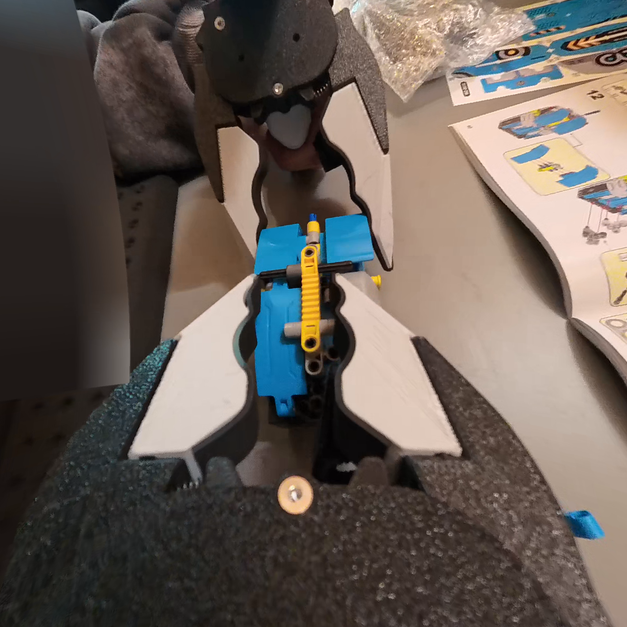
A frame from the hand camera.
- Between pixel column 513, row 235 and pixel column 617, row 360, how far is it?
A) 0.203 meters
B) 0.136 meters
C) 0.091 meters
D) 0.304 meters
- C) 0.091 meters
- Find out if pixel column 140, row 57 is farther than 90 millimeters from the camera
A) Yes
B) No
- A) Yes
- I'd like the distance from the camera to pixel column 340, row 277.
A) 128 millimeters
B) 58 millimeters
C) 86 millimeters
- A) 128 millimeters
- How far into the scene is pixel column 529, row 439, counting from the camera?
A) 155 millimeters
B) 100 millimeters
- A) 155 millimeters
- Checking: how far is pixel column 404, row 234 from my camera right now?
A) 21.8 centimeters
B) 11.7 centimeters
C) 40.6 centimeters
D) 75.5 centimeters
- A) 21.8 centimeters
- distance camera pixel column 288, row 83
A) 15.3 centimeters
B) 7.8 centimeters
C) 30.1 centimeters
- A) 15.3 centimeters
